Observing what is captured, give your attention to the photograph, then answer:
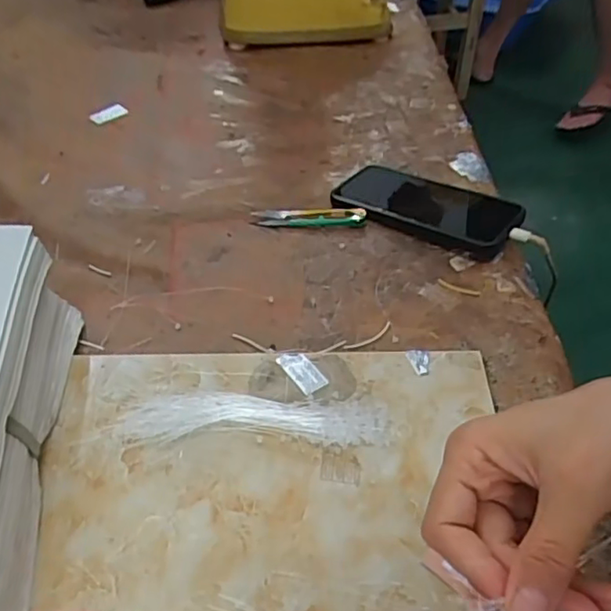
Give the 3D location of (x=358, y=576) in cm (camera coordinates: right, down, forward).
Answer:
(3.1, 15.7, 32.7)

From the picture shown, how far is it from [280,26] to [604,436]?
27.79 inches

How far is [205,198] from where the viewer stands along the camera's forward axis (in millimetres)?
597

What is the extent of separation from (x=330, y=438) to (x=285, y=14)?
60.2 cm

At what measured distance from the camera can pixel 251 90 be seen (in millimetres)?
742

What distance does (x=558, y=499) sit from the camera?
0.212 metres

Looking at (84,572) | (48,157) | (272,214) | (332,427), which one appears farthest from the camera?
(48,157)

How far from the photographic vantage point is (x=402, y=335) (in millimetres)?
461

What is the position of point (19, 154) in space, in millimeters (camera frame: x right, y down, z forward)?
(-305, -158, 657)

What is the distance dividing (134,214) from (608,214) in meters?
1.421

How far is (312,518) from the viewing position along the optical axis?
1.148 ft

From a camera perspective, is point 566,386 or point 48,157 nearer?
point 566,386

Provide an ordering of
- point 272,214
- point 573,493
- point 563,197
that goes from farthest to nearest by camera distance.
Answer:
1. point 563,197
2. point 272,214
3. point 573,493

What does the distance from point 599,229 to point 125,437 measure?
5.018ft

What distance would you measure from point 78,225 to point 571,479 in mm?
500

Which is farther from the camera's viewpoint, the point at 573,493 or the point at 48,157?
the point at 48,157

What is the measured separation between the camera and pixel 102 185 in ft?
2.022

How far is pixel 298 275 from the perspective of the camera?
0.509 meters

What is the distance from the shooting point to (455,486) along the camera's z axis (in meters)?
0.238

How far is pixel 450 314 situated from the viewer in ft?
1.555

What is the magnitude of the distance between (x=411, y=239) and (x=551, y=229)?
3.995 ft

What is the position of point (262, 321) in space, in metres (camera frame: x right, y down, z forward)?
(-0.035, 0.014, 0.475)
